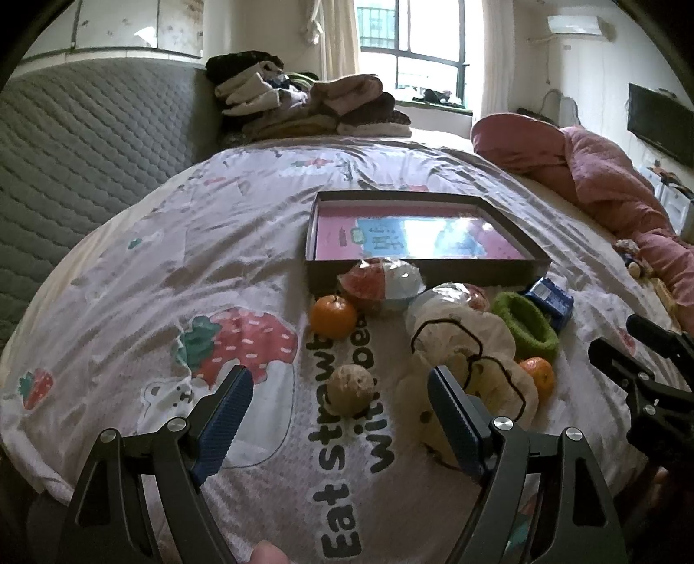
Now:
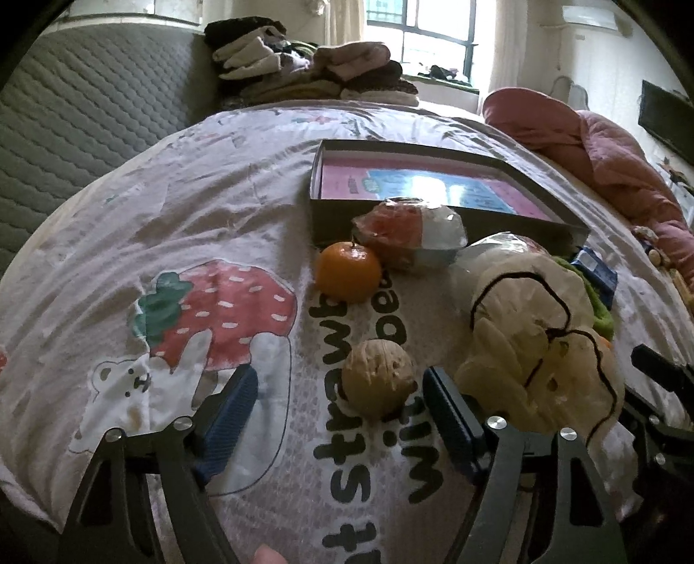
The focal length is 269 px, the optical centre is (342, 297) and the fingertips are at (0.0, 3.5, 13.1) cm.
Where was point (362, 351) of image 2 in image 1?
[338, 372]
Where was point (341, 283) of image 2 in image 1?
[327, 326]
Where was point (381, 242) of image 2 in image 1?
[356, 296]
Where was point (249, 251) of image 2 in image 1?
[261, 299]
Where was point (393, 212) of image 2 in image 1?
[364, 273]
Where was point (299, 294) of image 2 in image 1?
[299, 334]
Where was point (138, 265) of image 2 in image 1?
[174, 308]
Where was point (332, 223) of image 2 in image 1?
[323, 276]
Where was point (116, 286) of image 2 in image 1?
[159, 325]
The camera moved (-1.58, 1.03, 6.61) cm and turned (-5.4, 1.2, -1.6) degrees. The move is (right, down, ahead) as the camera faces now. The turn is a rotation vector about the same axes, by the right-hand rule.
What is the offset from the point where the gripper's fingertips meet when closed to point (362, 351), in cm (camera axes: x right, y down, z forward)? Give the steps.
In image 1: (338, 372)
Lens distortion: small
With the camera's turn undone = (338, 372) rotated by (5.4, -1.2, 1.6) degrees = (331, 345)
Parallax in x = 331 - 362 = -31 px
Pixels from centre = 331 - 342 = -11 px
Depth = (focal length * move right - pixels from centre * move ahead) / parallax = (269 * (-1.58) - (-11) * 6.61) / (-31) = (-425.02 - (-72.71)) / (-31) = -352.31 / (-31) = 11.4 cm
Right of the camera = (x - centre x) * depth / focal length = (362 - 342) * 11.4 / 269 = 0.8 cm
Down from the camera = (y - centre y) * depth / focal length = (351 - 297) * 11.4 / 269 = 2.3 cm
Offset = (right, down, depth) - fingertips = (0.8, 2.3, 11.4) - (0.0, 3.5, 13.1) = (0.8, -1.2, -1.7) cm
If I closed now, would that point be between the fingertips? maybe
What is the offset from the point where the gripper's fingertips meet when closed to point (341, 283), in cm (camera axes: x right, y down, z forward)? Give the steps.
In image 1: (327, 326)
Lens distortion: small
With the camera's turn undone = (327, 326) rotated by (5.4, -1.2, 1.6) degrees = (321, 300)
Parallax in x = 321 - 341 = -20 px
Pixels from centre = 321 - 342 = -21 px
Depth = (focal length * move right - pixels from centre * move ahead) / parallax = (269 * (-1.58) - (-21) * 6.61) / (-20) = (-425.02 - (-138.81)) / (-20) = -286.21 / (-20) = 14.3 cm
Right of the camera = (x - centre x) * depth / focal length = (341 - 342) * 14.3 / 269 = -0.1 cm
Down from the camera = (y - centre y) * depth / focal length = (283 - 297) * 14.3 / 269 = -0.7 cm
Offset = (right, down, depth) - fingertips = (-0.1, -0.7, 14.3) - (0.0, 3.5, 13.1) = (-0.1, -4.2, 1.2) cm
If I closed now, would that point be between the fingertips? no
